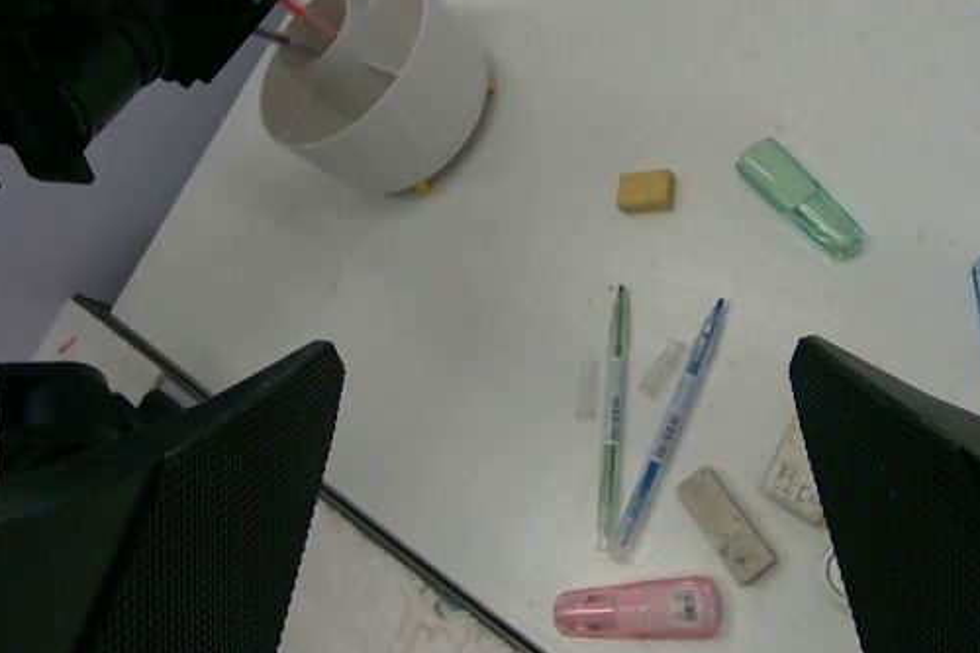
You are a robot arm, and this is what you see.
> Sideways distance, fingertips to the pink marker in m? Round it. Reply in plain English.
Approximately 0.05m to the right.
> Give the depth of the tan eraser @ (645, 191) relative to the camera. [m] Round it. Reply in plain English.
Roughly 0.46m.
> Would you say the blue pen @ (688, 383) is less than 0.12m from the gripper's fingertips? Write 1 for yes and 0 for no.
0
> For alignment with the tan eraser @ (645, 191), would you move the gripper left or right? Reply in plain English.
Hmm, right.
> How should I move, left or right, to get my gripper in line with the green pen @ (616, 373)? Reply in plain English.
It's right for the green pen @ (616, 373).
